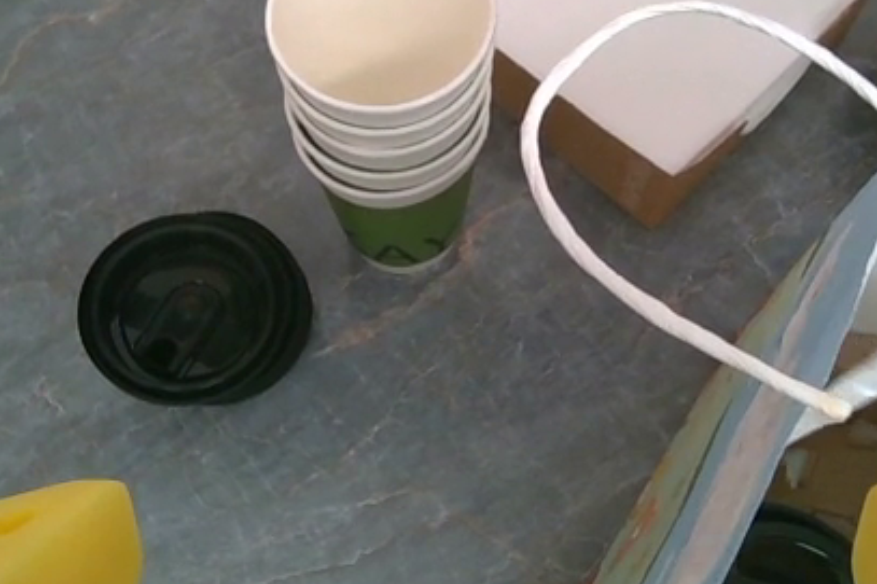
Question: With the brown box @ [647, 190] as the reference, is the black lid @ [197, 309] to its left or right in the image?
Answer: left

Question: Looking at the gripper camera image, is the black lid wider than 40 millimetres? (Y/N)
Answer: Y

Question: To get to the brown box @ [647, 190], does the black lid need to travel up or down in the frame?
Answer: up

